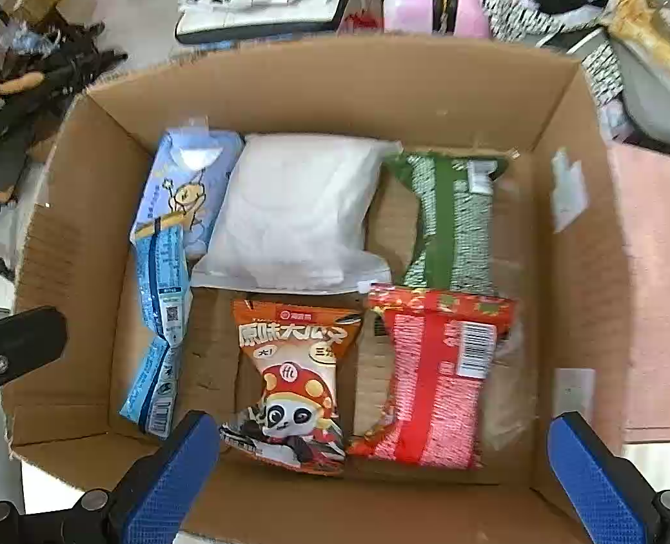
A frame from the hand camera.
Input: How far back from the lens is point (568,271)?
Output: roughly 18.9 cm
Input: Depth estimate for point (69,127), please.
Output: roughly 21.8 cm
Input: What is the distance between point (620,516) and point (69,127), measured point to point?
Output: roughly 33.0 cm
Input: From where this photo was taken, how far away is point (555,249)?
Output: roughly 20.8 cm
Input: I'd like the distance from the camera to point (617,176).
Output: roughly 14.0 cm
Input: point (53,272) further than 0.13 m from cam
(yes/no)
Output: yes
